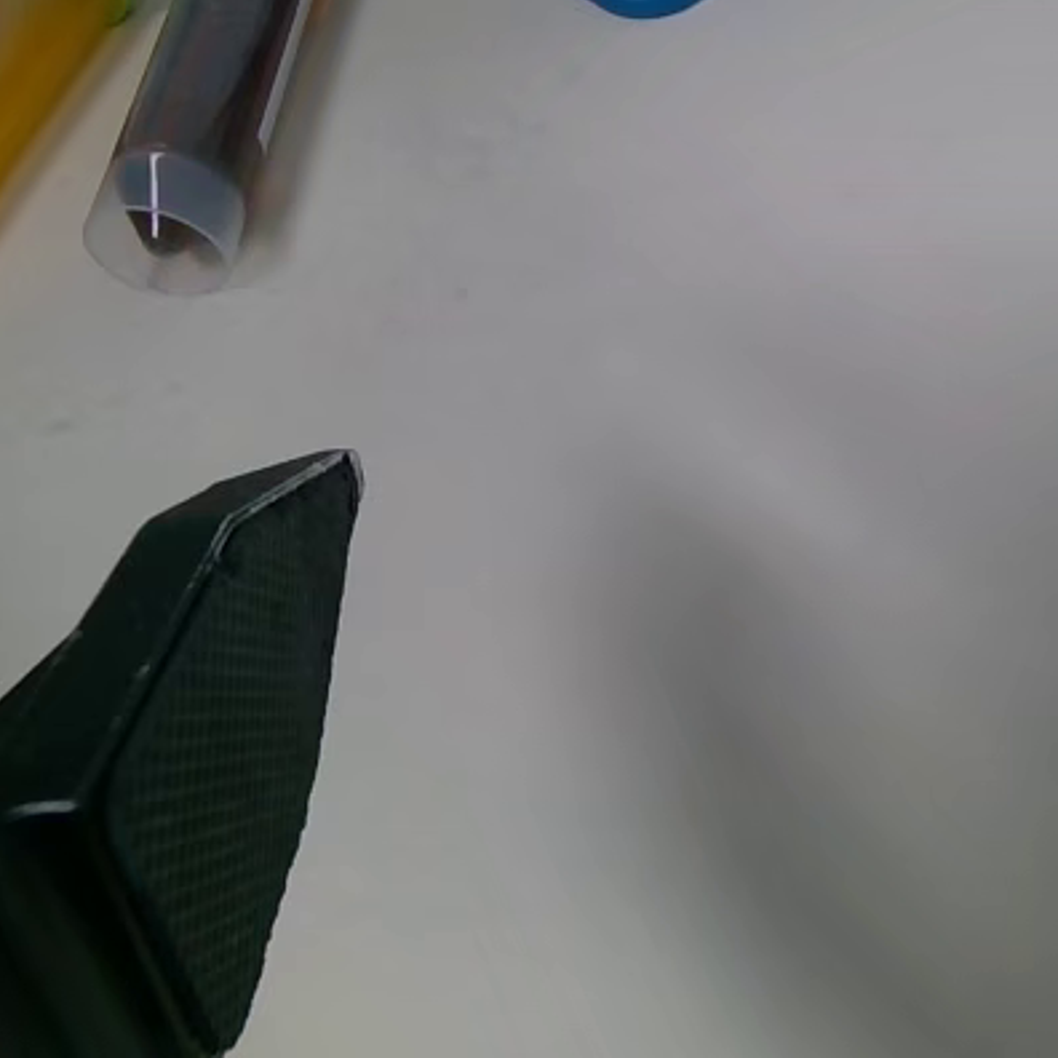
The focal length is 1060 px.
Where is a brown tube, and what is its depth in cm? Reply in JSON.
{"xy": [228, 65], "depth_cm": 22.5}
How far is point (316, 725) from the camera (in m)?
0.087
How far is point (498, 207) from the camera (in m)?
0.227
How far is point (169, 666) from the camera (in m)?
0.062
